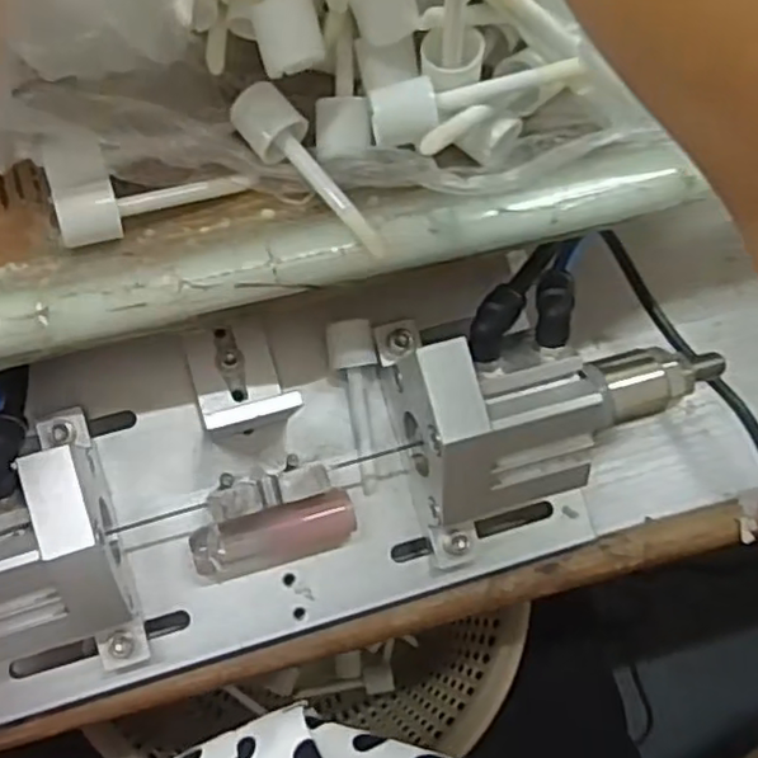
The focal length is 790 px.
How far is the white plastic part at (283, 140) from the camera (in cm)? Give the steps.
Endpoints: (239, 93), (385, 253)
Real span ≈ 7.6 cm
Apparent span = sqrt((385 - 239)^2 + (253 - 93)^2) = 217 px
Distance = focal length * real span / apparent span = 790 * 7.6 / 217 = 27.7 cm
